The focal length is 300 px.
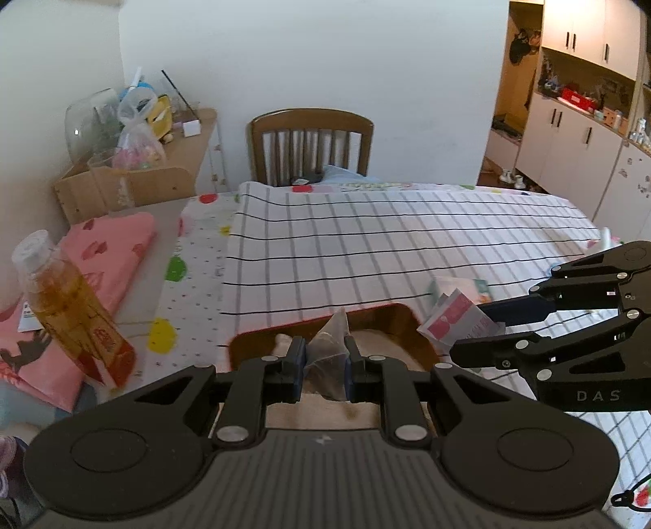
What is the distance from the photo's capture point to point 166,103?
2.431 feet

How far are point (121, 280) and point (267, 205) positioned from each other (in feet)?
0.902

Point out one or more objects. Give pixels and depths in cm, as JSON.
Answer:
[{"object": "checked tablecloth", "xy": [387, 244], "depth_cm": 46.7}, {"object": "sachet", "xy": [456, 326], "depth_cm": 17.5}, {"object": "red tray", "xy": [401, 311], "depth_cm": 29.8}, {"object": "folded pink cloth", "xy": [102, 252], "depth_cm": 40.7}, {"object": "wooden chair", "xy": [311, 143], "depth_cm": 110.3}, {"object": "orange drink bottle", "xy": [71, 309], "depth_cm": 19.9}]

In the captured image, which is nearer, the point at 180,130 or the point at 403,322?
the point at 403,322

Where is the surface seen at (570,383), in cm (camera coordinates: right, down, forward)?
(9.7, 4.4, 8.3)

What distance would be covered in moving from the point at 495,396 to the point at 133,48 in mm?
1286

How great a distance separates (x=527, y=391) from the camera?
0.275 metres

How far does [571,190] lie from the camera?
69.00 inches

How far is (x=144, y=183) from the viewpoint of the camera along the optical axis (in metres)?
0.522

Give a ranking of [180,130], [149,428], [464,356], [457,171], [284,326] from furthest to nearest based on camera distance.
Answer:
[457,171] → [180,130] → [284,326] → [464,356] → [149,428]

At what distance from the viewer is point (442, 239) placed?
0.483 meters

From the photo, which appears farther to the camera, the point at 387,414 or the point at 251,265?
the point at 251,265

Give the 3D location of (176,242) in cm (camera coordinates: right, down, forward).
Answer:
(-23.6, -4.8, 45.4)

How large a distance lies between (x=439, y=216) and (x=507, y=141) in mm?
2668

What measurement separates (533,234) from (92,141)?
0.941 m

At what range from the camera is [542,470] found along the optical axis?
0.128 feet

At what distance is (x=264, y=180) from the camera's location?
3.839ft

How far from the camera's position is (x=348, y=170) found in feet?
3.668
